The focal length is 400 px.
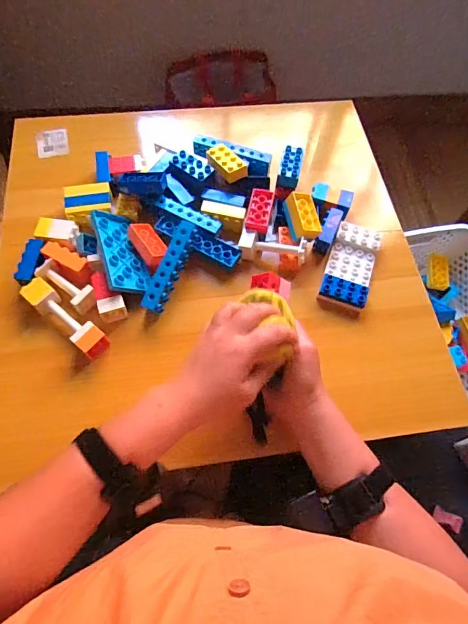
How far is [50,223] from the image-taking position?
0.554 m

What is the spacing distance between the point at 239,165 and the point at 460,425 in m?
0.463

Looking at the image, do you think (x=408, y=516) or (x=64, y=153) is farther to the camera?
(x=64, y=153)

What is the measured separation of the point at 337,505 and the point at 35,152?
0.669m

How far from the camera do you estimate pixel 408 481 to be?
2.238 ft

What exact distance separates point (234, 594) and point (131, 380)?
325 millimetres

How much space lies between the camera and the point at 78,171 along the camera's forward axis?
0.653 m

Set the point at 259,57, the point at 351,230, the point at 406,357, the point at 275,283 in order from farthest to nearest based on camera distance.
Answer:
the point at 259,57, the point at 351,230, the point at 406,357, the point at 275,283

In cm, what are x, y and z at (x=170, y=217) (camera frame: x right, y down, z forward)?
(-9.2, -13.6, 57.6)

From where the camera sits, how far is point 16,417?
0.473 metres

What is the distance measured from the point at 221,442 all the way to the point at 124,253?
0.942 feet

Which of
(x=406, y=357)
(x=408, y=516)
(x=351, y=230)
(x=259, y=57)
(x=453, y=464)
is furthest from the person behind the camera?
(x=259, y=57)

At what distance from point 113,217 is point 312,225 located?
28.2 cm

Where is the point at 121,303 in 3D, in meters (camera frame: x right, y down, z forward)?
(-0.143, -0.011, 0.513)

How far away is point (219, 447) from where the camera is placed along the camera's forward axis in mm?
438

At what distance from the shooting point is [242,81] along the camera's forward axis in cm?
113.8

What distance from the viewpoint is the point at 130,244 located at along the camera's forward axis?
566mm

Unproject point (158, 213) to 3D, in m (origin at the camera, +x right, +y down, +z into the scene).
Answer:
(-0.110, -0.143, 0.585)

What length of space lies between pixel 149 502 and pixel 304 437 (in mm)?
171

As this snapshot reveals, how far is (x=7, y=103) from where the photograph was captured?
0.979 meters

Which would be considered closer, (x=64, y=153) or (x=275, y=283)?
(x=275, y=283)

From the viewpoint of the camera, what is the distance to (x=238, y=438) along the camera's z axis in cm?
43.6

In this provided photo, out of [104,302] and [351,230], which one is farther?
[351,230]
